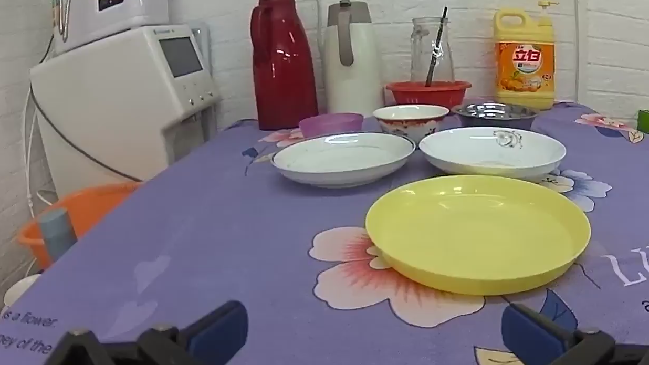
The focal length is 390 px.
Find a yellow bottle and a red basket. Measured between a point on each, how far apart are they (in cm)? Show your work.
Yellow bottle: pixel (525, 52), depth: about 77.6 cm
Red basket: pixel (446, 94), depth: about 74.7 cm
Difference in the image plane: about 22.4 cm
Depth difference = 77.6 - 74.7 = 2.9 cm
Total distance = sqrt(difference in the image plane^2 + depth difference^2) = sqrt(22.4^2 + 2.9^2) = 22.6 cm
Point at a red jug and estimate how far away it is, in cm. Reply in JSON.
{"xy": [283, 71], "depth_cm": 74.8}
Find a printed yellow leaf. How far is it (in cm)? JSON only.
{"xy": [502, 362], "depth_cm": 18.4}
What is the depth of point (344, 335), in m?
0.22
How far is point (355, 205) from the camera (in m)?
0.38
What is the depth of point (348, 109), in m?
0.79
